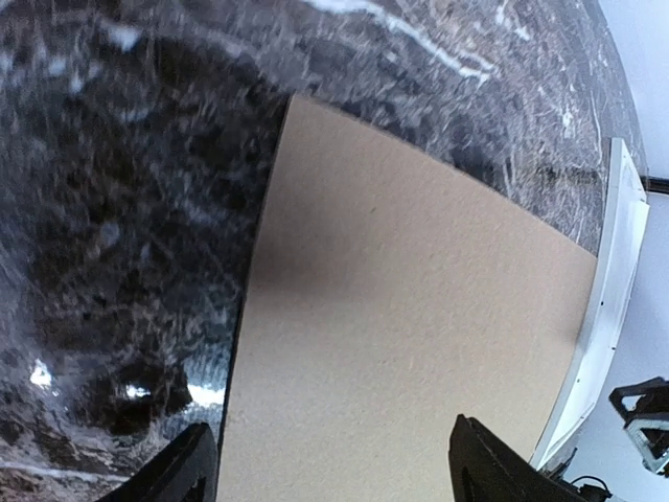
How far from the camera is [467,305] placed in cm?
17.7

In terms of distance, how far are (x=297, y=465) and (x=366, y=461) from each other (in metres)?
0.043

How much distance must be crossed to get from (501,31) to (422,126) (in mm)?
97

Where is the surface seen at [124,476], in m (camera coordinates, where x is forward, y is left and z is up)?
(0.093, 0.068, -0.076)

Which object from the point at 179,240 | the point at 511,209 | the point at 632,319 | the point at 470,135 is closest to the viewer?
the point at 179,240

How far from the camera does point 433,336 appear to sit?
0.165m

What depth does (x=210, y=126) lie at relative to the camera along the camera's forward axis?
0.301ft

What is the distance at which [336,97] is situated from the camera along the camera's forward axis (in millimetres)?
112

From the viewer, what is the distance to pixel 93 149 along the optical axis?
0.076 metres

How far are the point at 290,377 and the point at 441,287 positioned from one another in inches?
3.23

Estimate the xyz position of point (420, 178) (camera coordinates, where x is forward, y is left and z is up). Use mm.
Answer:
(140, -39, 30)

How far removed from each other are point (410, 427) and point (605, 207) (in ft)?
1.165

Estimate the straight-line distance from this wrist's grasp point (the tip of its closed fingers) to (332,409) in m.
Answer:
0.046

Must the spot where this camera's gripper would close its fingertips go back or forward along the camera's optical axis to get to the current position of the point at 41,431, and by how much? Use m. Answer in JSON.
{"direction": "back", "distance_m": 0.017}

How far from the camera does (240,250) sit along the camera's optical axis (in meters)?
0.104

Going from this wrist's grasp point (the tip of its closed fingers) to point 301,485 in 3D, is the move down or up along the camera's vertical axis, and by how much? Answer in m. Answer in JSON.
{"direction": "down", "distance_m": 0.050}

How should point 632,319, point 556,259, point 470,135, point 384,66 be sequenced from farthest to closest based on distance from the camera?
point 632,319 → point 556,259 → point 470,135 → point 384,66

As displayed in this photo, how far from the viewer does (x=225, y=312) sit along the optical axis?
0.105m

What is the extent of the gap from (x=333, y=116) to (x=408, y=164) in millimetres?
38

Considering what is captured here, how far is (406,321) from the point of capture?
151 mm

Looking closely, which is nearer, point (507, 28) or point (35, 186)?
point (35, 186)

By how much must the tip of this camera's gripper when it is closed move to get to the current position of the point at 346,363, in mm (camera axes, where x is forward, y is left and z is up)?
(44, -6, 10)

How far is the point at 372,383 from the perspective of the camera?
14.7 cm

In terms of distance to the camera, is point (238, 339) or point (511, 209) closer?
point (238, 339)

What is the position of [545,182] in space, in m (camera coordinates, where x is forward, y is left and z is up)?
(0.211, -0.151, 0.048)

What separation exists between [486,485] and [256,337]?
81 millimetres

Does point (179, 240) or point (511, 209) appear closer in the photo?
point (179, 240)
